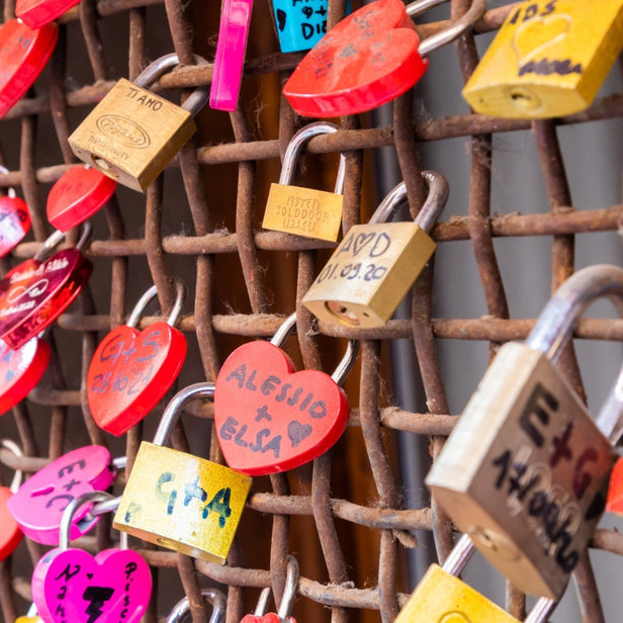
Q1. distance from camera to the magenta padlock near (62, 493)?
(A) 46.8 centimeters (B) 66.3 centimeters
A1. (A) 46.8 centimeters

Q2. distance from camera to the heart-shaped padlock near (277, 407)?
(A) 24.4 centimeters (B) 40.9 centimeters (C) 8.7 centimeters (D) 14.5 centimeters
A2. (B) 40.9 centimeters

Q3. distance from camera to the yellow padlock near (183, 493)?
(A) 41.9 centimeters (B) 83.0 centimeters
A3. (A) 41.9 centimeters

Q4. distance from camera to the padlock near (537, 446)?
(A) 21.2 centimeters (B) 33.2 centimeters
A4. (B) 33.2 centimeters

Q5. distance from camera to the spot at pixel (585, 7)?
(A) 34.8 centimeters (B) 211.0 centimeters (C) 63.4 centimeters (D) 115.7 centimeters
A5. (A) 34.8 centimeters

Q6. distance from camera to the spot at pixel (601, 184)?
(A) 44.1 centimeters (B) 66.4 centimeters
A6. (A) 44.1 centimeters

